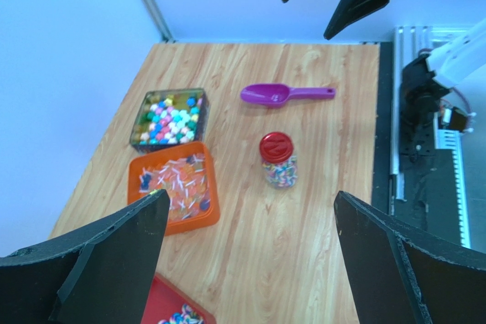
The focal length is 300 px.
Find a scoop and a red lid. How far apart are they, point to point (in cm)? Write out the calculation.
Scoop: at (269, 95), depth ~ 74.4 cm
Red lid: at (276, 146), depth ~ 54.5 cm
Gap across the image ~ 14.0 cm
Depth gap = 74.4 - 54.5 = 19.9 cm
Total distance = sqrt(gap across the image**2 + depth gap**2) = sqrt(14.0**2 + 19.9**2) = 24.3 cm
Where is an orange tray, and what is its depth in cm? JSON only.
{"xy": [156, 159], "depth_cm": 70.8}
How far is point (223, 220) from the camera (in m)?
0.631
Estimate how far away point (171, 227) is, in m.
0.605
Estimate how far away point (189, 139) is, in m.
0.734
